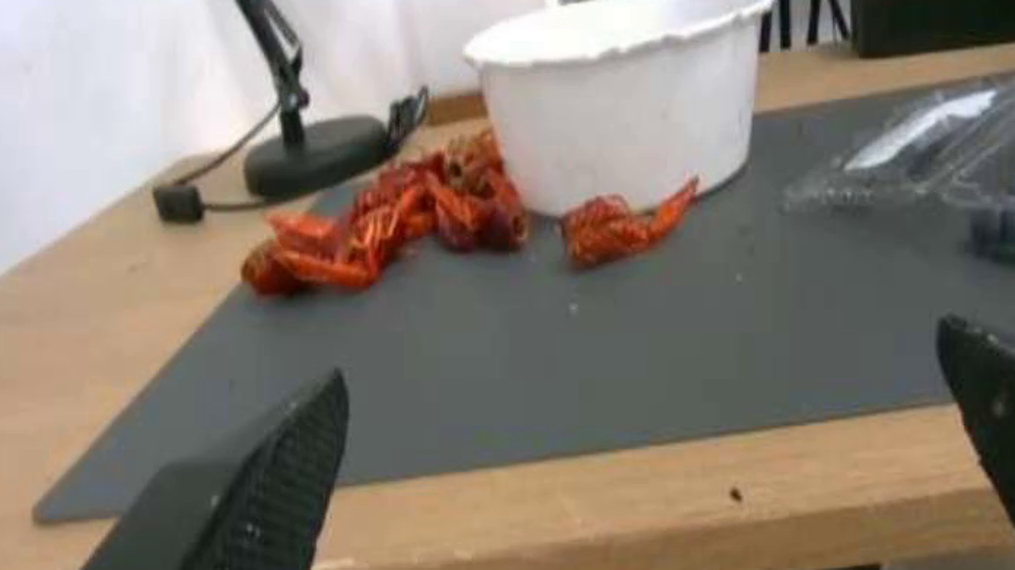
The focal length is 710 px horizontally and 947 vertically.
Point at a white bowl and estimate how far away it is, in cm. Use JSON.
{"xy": [620, 95], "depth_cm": 43.9}
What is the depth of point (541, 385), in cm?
33.4
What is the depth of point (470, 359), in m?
0.365
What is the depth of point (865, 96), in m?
0.619
